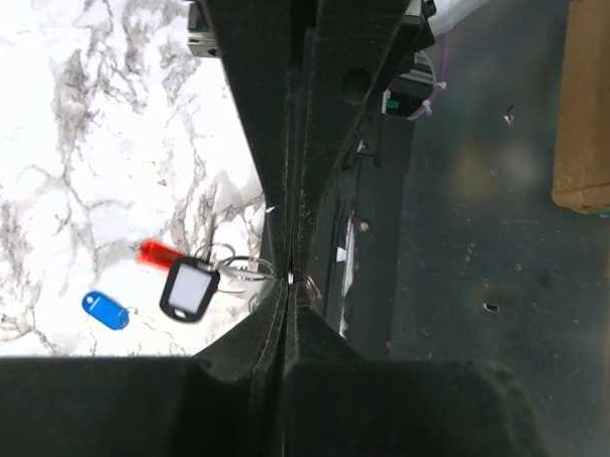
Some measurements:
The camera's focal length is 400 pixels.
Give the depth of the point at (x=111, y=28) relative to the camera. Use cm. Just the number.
40.4

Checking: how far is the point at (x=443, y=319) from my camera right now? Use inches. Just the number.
18.6

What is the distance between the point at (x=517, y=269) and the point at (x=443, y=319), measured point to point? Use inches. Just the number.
4.9

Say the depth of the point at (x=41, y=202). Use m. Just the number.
0.376

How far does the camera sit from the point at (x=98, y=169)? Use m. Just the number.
0.390

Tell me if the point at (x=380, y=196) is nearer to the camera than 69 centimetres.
Yes.

